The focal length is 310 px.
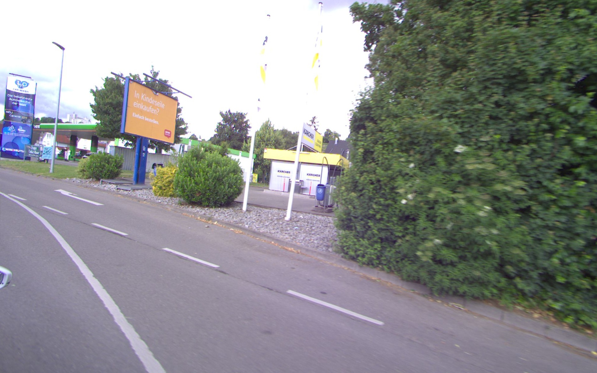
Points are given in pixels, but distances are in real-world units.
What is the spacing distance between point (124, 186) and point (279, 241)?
11.3 metres

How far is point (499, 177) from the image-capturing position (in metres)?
4.13

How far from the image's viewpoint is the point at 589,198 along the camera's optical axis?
386 centimetres

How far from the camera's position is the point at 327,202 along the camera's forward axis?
14.9 meters

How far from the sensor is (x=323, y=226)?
32.8ft

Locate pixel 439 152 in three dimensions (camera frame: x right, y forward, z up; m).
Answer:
(2.26, 4.96, 0.65)

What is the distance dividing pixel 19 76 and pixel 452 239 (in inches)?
1474

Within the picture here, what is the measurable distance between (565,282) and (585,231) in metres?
0.69

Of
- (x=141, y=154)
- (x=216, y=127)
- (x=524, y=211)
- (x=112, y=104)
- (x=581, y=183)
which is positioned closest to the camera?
(x=581, y=183)

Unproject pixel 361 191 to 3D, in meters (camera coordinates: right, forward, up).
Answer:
(1.31, 6.46, 0.06)

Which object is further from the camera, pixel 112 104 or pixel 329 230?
pixel 112 104

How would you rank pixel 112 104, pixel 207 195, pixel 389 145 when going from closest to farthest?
1. pixel 389 145
2. pixel 207 195
3. pixel 112 104

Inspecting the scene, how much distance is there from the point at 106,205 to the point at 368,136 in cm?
964

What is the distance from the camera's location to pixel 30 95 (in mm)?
28505

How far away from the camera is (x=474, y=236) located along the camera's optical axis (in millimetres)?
4328

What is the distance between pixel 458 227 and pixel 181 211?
9427 mm

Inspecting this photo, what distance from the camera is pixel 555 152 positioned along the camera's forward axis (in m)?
4.15

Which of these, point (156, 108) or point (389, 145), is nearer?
point (389, 145)

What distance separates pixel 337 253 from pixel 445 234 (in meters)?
2.85

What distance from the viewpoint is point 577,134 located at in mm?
4103

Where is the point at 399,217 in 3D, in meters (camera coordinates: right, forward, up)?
(1.83, 5.67, -0.40)

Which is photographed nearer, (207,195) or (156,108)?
(207,195)

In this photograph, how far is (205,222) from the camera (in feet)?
32.3
